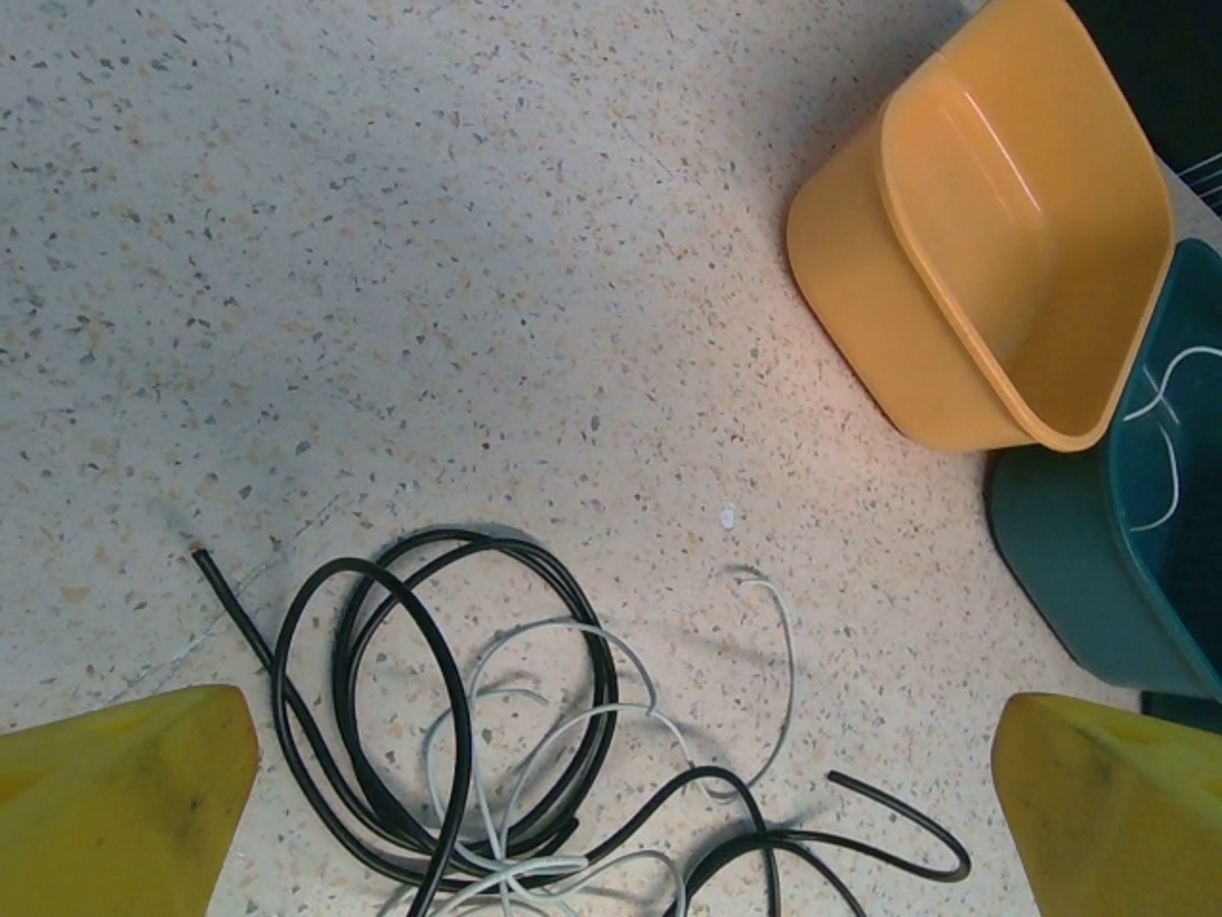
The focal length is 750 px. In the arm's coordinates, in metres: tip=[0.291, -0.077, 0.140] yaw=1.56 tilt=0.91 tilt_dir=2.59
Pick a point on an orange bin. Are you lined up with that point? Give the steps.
Orange bin: at (982, 239)
Spot straight below the gripper: (360, 693)
Gap right in the picture ≈ 0.312 m
Gap up in the picture ≈ 0.234 m
Picture right, in the arm's axes = (cos(yaw), sin(yaw)) = (cos(1.56), sin(1.56)) = (0.011, 1.000)
Picture up, in the arm's axes = (-sin(yaw), cos(yaw)) = (-1.000, 0.011)
Move = gap right × picture right + gap up × picture up = 0.312 × (0.011, 1.000) + 0.234 × (-1.000, 0.011) = (-0.231, 0.315) m
Goal = tip + move = (0.291, -0.077) + (-0.231, 0.315) = (0.060, 0.238) m
Distance to move = √((-0.231)² + 0.315²) = 0.391 m
Lined up (within 0.02 m)? 0.391 ≥ 0.02, so no
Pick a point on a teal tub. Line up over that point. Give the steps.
Teal tub: at (1121, 572)
Spot straight below the gripper: (360, 693)
Gap right in the picture ≈ 0.291 m
Gap up in the picture ≈ 0.045 m
Picture right, in the arm's axes = (cos(yaw), sin(yaw)) = (cos(1.56), sin(1.56)) = (0.011, 1.000)
Picture up, in the arm's axes = (-sin(yaw), cos(yaw)) = (-1.000, 0.011)
Move = gap right × picture right + gap up × picture up = 0.291 × (0.011, 1.000) + 0.045 × (-1.000, 0.011) = (-0.042, 0.291) m
Goal = tip + move = (0.291, -0.077) + (-0.042, 0.291) = (0.249, 0.214) m
Distance to move = √((-0.042)² + 0.291²) = 0.294 m
Lined up before the move (within 0.02 m)? 0.294 ≥ 0.02, so no
